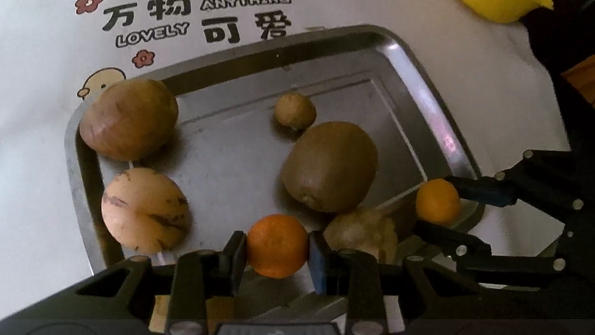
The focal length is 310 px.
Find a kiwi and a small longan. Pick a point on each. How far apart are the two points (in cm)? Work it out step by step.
Kiwi: pixel (330, 164), depth ≈ 17.6 cm
Small longan: pixel (293, 109), depth ≈ 21.0 cm
Gap across the image ≈ 4.2 cm
Depth gap = 21.0 − 17.6 = 3.4 cm
Total distance = √(gap across the image² + depth gap²) = √(4.2² + 3.4²) = 5.4 cm
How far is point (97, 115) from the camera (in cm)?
16.3
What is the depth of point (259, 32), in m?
0.254
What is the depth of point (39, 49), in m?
0.211
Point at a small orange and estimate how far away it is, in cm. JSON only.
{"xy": [276, 245], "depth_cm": 14.0}
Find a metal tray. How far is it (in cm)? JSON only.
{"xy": [411, 63], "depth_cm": 25.9}
